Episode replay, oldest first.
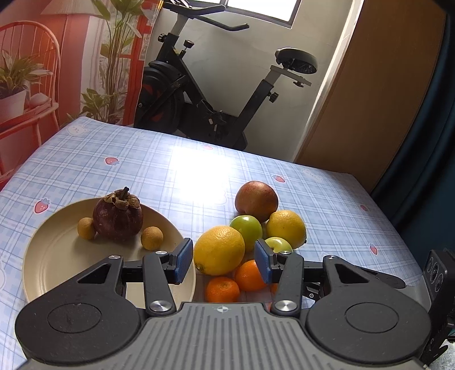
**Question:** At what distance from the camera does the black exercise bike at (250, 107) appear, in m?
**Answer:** 0.996

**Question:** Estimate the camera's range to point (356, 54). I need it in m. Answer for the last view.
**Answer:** 0.469

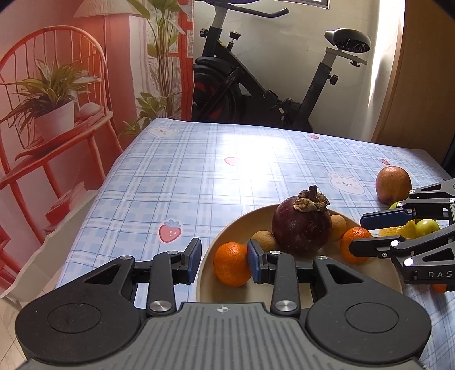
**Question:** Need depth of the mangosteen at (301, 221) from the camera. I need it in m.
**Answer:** 0.176

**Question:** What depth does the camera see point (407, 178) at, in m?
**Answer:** 0.237

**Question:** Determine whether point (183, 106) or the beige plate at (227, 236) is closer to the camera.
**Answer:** beige plate at (227, 236)

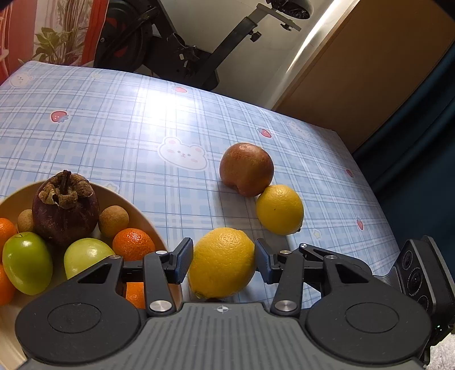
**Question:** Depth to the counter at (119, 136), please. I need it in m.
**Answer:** 0.237

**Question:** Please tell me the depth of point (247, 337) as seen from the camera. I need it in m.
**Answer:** 0.047

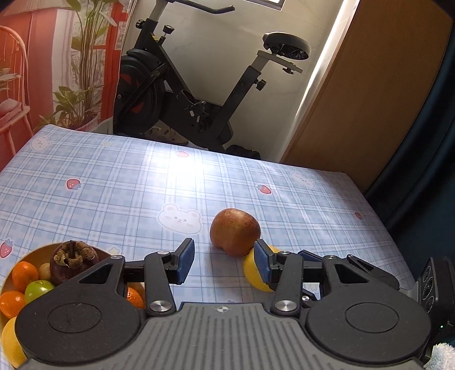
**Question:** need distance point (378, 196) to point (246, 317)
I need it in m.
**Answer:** 0.785

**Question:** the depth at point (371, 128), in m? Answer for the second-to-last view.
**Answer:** 0.589

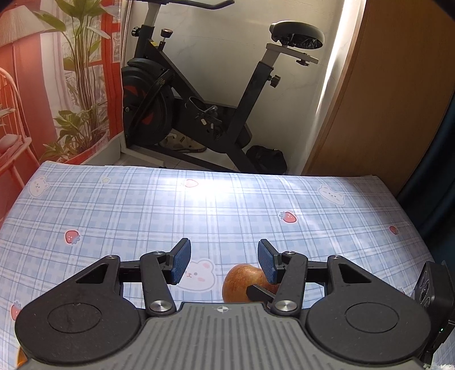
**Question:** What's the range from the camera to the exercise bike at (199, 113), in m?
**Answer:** 0.744

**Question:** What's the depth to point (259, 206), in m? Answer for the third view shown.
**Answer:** 0.241

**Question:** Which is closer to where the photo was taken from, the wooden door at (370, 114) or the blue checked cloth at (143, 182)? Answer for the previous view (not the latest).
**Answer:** blue checked cloth

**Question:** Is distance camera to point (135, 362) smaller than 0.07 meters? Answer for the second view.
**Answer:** yep

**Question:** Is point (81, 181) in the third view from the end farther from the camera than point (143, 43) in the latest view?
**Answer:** nope

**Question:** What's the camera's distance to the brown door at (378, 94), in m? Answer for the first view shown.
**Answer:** 0.506

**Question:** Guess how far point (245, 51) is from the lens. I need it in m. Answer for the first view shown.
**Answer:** 1.109

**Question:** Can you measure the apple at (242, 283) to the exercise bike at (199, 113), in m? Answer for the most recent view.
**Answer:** 0.674

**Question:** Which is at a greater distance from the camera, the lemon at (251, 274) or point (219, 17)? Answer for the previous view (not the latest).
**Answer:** point (219, 17)

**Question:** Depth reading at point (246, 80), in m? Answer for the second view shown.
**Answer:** 1.000

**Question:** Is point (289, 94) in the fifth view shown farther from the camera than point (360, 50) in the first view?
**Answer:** yep

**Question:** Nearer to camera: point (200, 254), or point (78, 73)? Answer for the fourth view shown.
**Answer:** point (200, 254)

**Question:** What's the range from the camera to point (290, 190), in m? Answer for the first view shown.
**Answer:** 0.456

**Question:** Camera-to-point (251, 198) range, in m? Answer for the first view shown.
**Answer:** 0.312

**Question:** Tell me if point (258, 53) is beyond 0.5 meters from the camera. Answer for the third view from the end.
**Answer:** yep

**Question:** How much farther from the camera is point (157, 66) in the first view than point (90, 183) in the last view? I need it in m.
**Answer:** 0.677

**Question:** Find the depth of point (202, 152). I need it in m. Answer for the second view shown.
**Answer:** 0.355

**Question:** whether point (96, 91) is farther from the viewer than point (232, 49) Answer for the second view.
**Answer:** nope

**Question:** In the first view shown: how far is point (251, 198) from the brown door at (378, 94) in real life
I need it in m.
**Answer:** 0.603

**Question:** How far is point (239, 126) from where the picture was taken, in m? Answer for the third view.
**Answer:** 0.364

